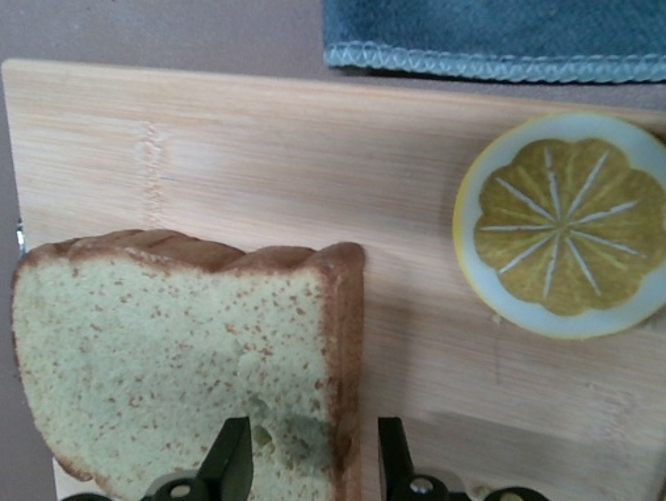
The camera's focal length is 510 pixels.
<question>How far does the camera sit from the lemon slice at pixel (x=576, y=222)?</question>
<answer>Roughly 0.127 m</answer>
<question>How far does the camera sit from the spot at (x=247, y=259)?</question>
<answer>Roughly 0.161 m</answer>
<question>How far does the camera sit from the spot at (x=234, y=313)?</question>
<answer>Roughly 0.159 m</answer>
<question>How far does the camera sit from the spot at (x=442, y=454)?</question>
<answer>Roughly 0.164 m</answer>
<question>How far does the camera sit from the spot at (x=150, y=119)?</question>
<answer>Roughly 0.174 m</answer>
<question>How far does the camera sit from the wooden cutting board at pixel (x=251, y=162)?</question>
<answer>Roughly 0.164 m</answer>
